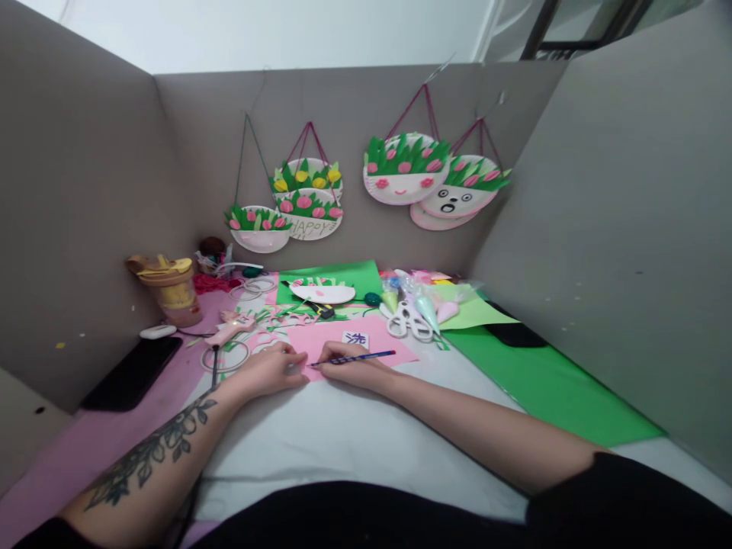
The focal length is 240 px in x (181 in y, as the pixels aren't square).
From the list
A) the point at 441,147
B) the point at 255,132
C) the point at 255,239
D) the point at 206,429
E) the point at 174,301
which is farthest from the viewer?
the point at 255,239

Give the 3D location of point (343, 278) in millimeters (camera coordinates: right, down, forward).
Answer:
(-68, 16, 711)

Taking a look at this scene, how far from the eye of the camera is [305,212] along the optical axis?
1.978 ft

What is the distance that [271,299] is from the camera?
1.871 feet

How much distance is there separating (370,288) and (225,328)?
385 mm

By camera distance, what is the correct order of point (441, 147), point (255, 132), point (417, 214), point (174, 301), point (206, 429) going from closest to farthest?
point (206, 429), point (174, 301), point (255, 132), point (441, 147), point (417, 214)

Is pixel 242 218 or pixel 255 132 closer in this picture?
pixel 255 132

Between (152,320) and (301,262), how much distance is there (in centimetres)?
44.9

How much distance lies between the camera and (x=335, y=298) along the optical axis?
584mm

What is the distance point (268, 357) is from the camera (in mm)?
336

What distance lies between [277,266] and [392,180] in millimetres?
441

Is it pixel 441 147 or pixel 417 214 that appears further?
pixel 417 214

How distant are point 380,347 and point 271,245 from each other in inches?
17.12

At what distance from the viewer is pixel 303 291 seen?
58.4cm

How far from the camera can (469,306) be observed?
2.087 ft

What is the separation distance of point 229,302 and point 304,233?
0.311 meters

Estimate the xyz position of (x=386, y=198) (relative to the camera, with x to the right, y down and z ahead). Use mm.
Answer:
(43, -241, 605)

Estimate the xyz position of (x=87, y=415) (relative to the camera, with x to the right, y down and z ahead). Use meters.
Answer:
(-0.369, 0.258, 0.236)

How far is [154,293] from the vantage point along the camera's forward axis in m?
0.368

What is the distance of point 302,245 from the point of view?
2.317 ft

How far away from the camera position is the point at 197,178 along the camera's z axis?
0.500 m

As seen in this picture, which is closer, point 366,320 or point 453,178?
point 366,320

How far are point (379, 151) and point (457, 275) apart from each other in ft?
1.698
